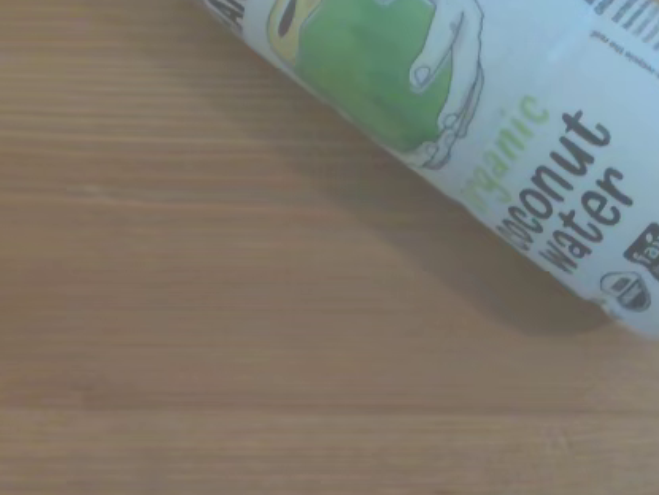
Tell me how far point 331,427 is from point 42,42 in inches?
5.02

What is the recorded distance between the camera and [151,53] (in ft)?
0.86

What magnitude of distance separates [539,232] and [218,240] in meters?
0.09

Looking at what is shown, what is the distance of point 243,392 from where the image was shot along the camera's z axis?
248mm

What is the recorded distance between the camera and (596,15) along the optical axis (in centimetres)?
19.5

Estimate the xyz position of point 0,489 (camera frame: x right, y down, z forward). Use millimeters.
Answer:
(-81, 60, 247)

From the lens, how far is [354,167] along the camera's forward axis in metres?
0.26

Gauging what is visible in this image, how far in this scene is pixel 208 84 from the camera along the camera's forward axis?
261 millimetres

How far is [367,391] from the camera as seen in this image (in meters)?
0.25

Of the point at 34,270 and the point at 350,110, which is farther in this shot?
the point at 34,270

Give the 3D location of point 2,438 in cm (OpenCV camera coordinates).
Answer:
(-8.2, 4.8, 24.9)

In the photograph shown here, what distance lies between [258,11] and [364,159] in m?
0.05

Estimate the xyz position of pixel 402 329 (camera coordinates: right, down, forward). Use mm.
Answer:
(19, 21, 248)

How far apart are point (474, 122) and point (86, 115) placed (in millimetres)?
111

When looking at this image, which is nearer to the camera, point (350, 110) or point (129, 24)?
point (350, 110)

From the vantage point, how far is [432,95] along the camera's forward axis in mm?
204

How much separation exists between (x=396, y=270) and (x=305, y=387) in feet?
0.12

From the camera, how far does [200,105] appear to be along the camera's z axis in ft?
0.85

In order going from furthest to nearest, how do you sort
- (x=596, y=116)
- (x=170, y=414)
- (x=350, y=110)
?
(x=170, y=414), (x=350, y=110), (x=596, y=116)

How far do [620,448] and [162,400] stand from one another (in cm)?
11.5

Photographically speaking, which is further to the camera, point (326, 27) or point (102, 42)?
point (102, 42)

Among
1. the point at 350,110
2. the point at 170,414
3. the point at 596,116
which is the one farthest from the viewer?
the point at 170,414

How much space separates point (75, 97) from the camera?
0.859ft
